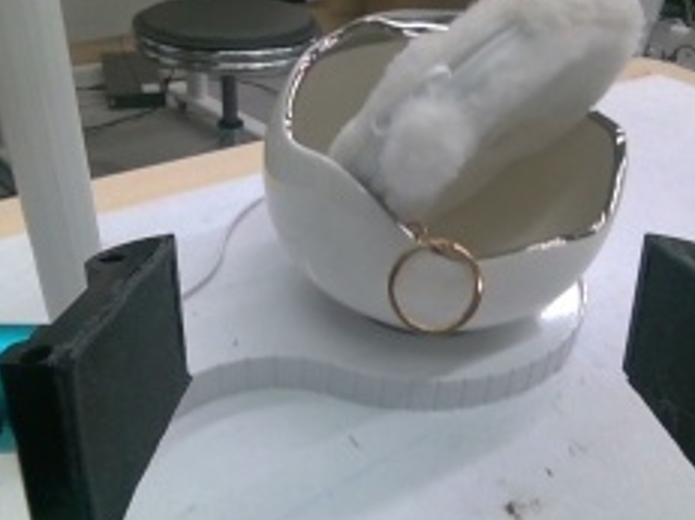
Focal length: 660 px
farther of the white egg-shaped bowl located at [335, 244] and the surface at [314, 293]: The surface at [314, 293].
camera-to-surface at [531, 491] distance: 21.9 cm.
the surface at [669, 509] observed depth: 21.6 cm.
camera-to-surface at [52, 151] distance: 18.1 cm.
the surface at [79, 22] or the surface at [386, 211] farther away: The surface at [79, 22].
